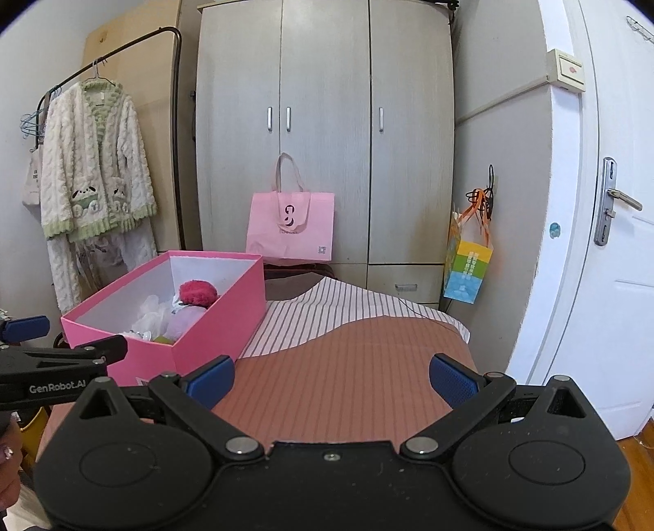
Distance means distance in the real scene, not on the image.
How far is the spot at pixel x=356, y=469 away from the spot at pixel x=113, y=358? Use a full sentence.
A straight line from the spot at pixel x=356, y=469 to the spot at pixel x=113, y=358 would be 18.9 cm long.
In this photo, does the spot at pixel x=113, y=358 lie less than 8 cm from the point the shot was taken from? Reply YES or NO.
NO.
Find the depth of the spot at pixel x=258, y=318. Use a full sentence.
Measured from the camera, the spot at pixel x=258, y=318 is 49.9 cm away.
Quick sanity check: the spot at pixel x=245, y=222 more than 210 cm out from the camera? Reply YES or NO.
NO.
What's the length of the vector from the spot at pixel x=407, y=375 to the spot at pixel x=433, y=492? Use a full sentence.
The distance from the spot at pixel x=407, y=375 to the spot at pixel x=433, y=492 is 36.7 cm.
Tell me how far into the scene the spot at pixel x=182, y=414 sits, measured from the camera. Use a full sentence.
From the lens, the spot at pixel x=182, y=414 is about 6.2 cm away.
